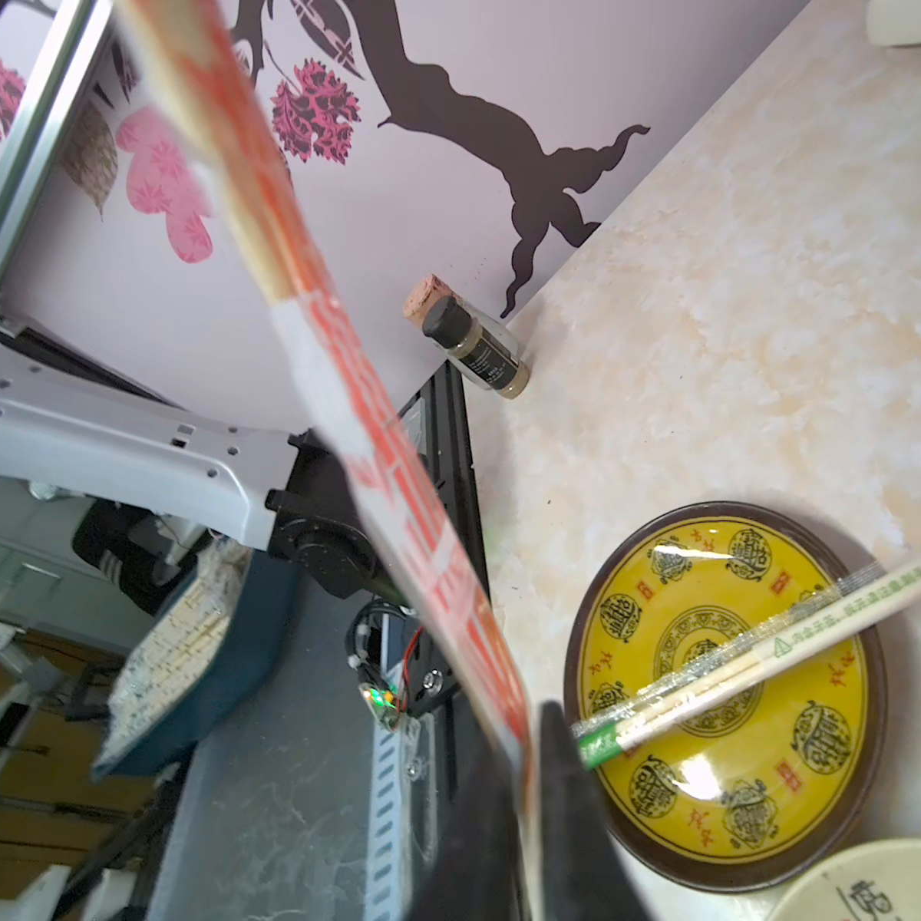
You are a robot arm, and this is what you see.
<question>How far sideways must you move the gripper to be aligned with the small corked bottle at <474, 341>? Use cm. Roughly is fine. Leave out the unit. Use signs: + is right.</question>
<answer>-5</answer>
<question>Please report the distance between the lens and the small corked bottle at <474, 341>. Use cm. Roughly is fine. Leave out the unit.</question>
<answer>47</answer>
